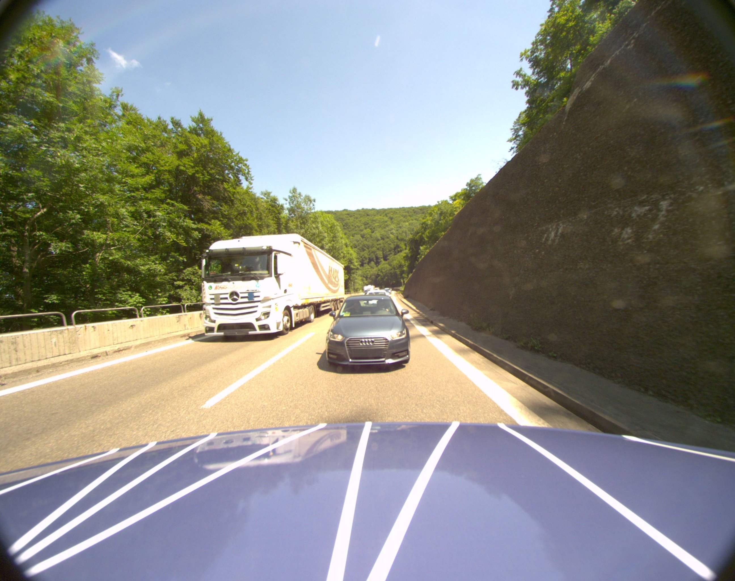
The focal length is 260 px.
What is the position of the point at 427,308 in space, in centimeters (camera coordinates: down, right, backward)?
(103, 393, -1741)

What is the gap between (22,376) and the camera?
542cm

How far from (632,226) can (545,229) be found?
2.15m

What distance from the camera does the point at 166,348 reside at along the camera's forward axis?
27.4 ft

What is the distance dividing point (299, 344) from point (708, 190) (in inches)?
340

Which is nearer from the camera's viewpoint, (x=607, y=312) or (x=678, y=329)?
(x=678, y=329)

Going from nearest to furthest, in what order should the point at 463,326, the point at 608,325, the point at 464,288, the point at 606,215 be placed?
the point at 608,325 < the point at 606,215 < the point at 463,326 < the point at 464,288

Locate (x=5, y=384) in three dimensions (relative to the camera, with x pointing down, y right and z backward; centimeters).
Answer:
(177, -708, -503)

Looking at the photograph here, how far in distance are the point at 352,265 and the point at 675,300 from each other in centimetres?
6271

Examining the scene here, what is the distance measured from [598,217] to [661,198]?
3.32ft

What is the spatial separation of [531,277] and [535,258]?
44 centimetres

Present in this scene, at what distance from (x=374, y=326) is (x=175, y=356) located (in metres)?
5.96

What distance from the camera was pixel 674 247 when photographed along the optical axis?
318 cm

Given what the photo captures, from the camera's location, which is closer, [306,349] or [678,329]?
[678,329]

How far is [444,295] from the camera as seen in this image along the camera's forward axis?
1340 centimetres

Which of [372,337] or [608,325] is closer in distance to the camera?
[608,325]

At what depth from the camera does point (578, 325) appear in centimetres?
425

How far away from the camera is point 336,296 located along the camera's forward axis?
65.1 ft

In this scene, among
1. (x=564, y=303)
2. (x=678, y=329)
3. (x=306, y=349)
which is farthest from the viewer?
(x=306, y=349)

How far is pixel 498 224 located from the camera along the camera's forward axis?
8.67m

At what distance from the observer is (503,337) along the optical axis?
257 inches

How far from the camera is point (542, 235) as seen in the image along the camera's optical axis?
5.86 m

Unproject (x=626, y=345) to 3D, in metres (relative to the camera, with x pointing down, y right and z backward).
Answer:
(0.68, 3.39, -3.39)
